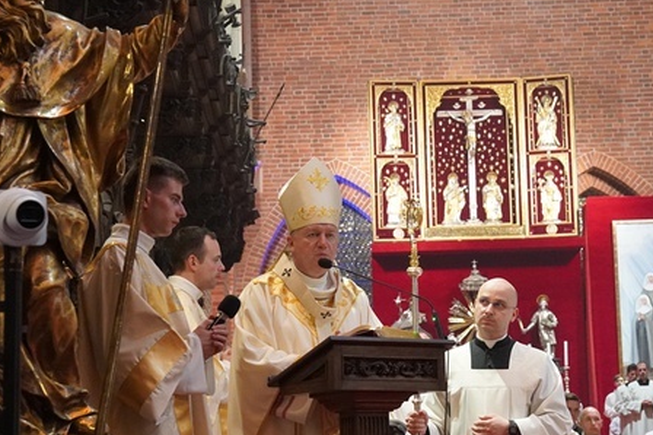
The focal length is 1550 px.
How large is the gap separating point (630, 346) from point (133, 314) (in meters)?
16.4

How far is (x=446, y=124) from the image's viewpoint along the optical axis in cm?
2212

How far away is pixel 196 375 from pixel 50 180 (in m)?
1.17

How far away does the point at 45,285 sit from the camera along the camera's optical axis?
155 inches

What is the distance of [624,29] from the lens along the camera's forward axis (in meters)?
22.9

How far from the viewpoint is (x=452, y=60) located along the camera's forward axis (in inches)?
901

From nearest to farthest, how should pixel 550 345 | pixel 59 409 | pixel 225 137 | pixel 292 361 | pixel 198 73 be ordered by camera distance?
pixel 59 409 → pixel 292 361 → pixel 198 73 → pixel 225 137 → pixel 550 345

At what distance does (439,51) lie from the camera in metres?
22.9

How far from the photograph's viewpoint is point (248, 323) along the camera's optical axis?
6.33 metres

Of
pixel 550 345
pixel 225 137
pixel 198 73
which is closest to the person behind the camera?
pixel 198 73

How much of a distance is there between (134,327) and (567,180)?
17449 millimetres

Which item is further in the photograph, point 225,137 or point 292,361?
point 225,137

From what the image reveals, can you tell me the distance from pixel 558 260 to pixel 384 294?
96.8 inches

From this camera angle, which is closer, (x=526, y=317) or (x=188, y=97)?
(x=188, y=97)

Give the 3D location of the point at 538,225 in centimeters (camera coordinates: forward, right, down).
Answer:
(2144, 294, 11)

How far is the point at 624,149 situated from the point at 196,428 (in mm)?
17825

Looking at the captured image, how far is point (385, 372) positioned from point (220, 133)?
9.31 metres

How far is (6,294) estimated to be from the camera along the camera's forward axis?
10.2 ft

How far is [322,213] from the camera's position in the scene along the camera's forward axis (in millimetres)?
6518

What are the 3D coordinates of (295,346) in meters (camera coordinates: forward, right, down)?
(6.36, -0.13, 0.53)

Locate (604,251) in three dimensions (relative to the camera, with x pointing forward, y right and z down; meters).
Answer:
(20.70, 3.71, 0.46)

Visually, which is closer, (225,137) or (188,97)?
(188,97)

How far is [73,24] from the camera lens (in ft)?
14.1
